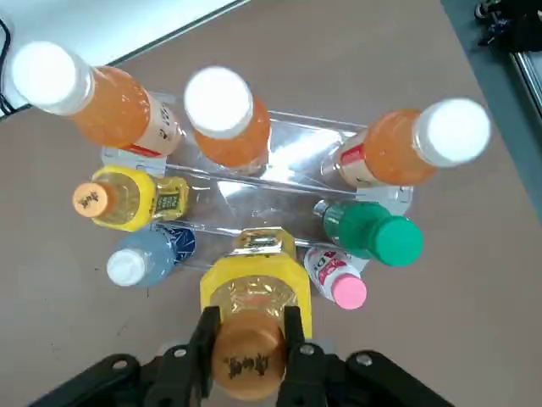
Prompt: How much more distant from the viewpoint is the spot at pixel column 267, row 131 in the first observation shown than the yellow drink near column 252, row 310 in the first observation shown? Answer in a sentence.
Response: The spot at pixel column 267, row 131 in the first observation shown sits deeper in the scene than the yellow drink near column 252, row 310 in the first observation shown, by 12.5 centimeters.

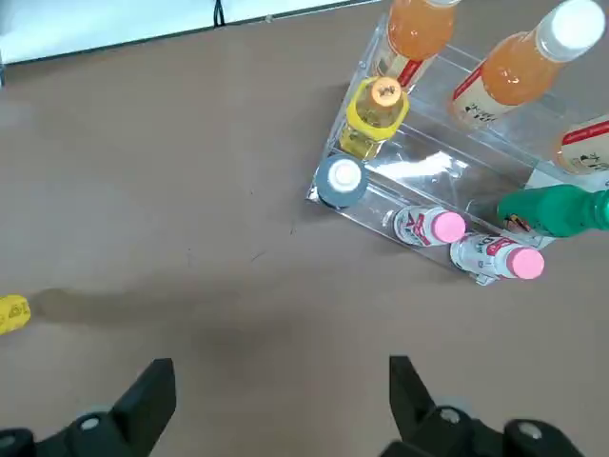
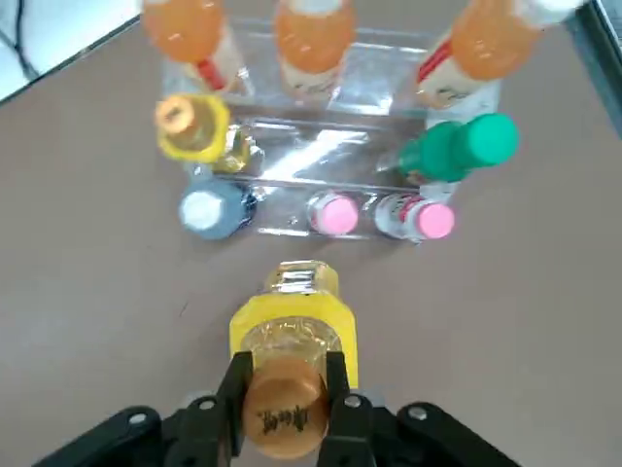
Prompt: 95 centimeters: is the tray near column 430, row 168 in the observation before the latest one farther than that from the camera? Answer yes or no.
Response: No.

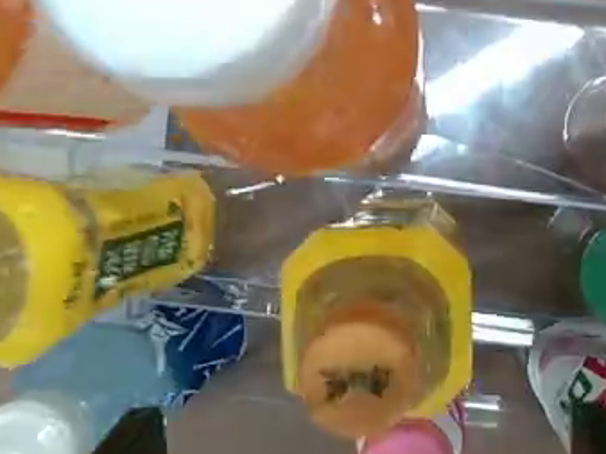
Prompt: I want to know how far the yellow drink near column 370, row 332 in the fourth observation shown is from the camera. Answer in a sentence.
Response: The scene depth at the yellow drink near column 370, row 332 in the fourth observation shown is 16.8 centimeters.

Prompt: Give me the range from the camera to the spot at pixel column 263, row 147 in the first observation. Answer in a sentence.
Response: From where the picture was taken, the spot at pixel column 263, row 147 in the first observation is about 26.6 centimeters away.

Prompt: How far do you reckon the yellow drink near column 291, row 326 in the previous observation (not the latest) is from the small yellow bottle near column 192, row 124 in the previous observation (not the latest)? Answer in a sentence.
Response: The distance from the yellow drink near column 291, row 326 in the previous observation (not the latest) to the small yellow bottle near column 192, row 124 in the previous observation (not the latest) is 20.8 centimeters.

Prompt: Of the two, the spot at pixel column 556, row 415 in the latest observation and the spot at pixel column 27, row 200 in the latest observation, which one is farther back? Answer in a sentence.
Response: When the spot at pixel column 556, row 415 in the latest observation and the spot at pixel column 27, row 200 in the latest observation are compared by camera distance, the farther is the spot at pixel column 556, row 415 in the latest observation.

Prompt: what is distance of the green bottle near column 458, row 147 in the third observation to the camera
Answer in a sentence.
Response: The green bottle near column 458, row 147 in the third observation has a depth from the camera of 34.0 centimeters.

